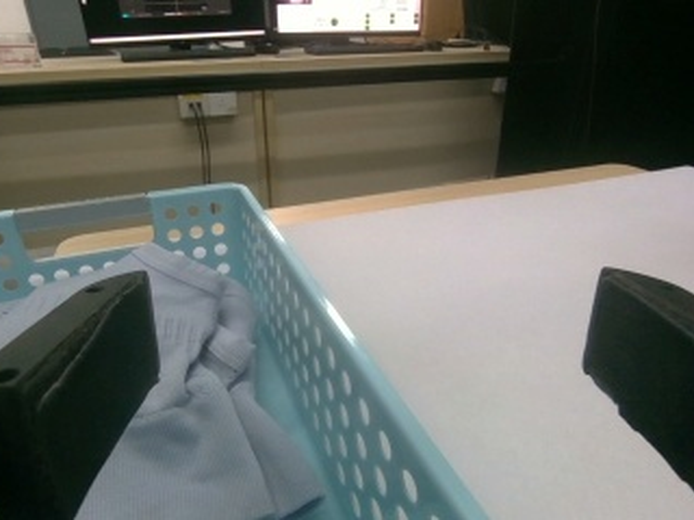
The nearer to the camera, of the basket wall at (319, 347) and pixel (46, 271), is the basket wall at (319, 347).
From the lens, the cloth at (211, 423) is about 19.2 centimeters away.
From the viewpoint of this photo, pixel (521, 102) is 140.6 centimeters away.
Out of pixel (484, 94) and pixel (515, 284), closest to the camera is pixel (515, 284).
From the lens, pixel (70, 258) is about 29.9 centimeters away.
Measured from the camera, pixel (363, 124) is 162.9 centimeters away.
